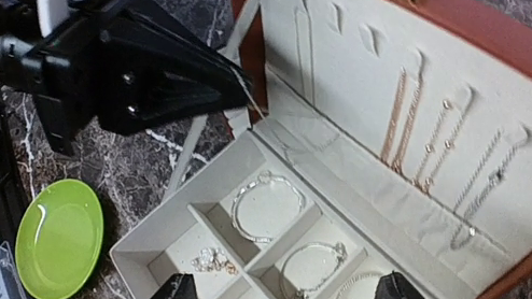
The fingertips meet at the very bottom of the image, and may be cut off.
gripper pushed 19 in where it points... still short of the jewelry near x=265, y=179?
no
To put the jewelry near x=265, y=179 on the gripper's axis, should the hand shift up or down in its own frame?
In the gripper frame, pointing straight at the jewelry near x=265, y=179 requires the gripper to move down.
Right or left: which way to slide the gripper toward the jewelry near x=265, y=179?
To center on the jewelry near x=265, y=179, the arm must translate left.
